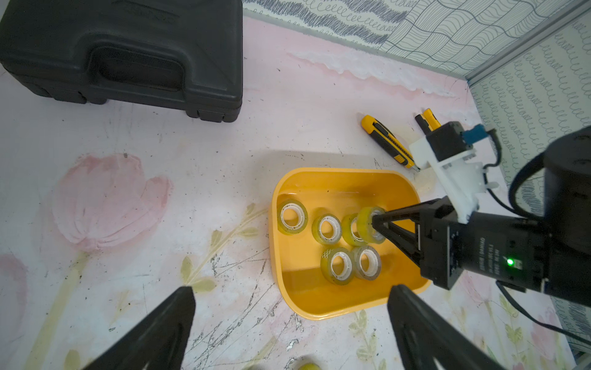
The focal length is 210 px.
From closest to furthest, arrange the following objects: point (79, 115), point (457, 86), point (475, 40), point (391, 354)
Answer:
point (79, 115), point (391, 354), point (475, 40), point (457, 86)

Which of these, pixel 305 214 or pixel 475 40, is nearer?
pixel 305 214

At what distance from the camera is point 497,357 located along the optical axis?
0.372 m

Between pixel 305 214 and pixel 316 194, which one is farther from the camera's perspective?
pixel 316 194

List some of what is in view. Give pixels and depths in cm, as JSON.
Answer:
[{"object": "yellow utility knife", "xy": [387, 141], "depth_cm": 40.7}]

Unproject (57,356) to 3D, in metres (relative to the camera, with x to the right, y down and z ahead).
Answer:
(-0.216, 0.152, 0.190)

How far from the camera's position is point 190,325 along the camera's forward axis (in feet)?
0.307

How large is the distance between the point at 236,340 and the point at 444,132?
1.024ft

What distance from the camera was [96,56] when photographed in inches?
8.91

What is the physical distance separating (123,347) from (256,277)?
0.721ft

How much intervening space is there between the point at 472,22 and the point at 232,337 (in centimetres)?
78.4

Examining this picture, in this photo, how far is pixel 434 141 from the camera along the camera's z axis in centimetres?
21.7

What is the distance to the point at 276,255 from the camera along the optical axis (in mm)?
224

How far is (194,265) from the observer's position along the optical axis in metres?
0.249

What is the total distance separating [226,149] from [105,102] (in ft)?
0.508

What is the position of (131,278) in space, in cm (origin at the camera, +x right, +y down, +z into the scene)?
(-17.4, 10.0, 22.5)

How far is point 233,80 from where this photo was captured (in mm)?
268

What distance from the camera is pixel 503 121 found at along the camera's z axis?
61.5 centimetres
